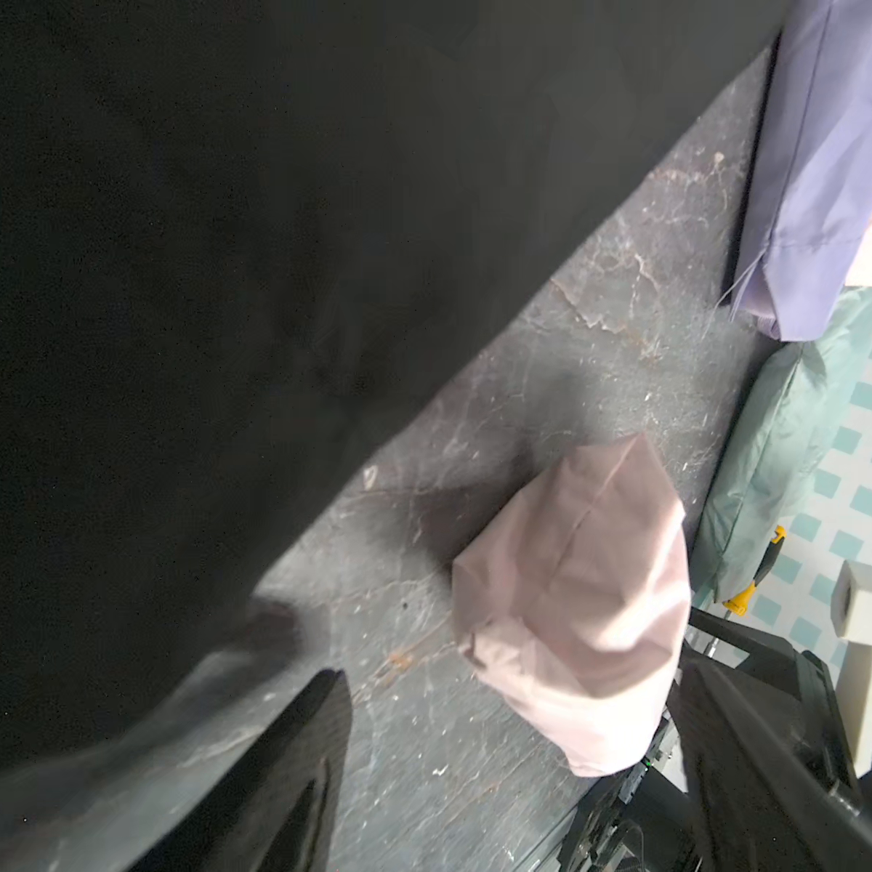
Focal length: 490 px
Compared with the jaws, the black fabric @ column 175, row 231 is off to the left.
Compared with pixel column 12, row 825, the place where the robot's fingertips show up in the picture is higher.
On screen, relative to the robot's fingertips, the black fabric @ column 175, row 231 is higher.
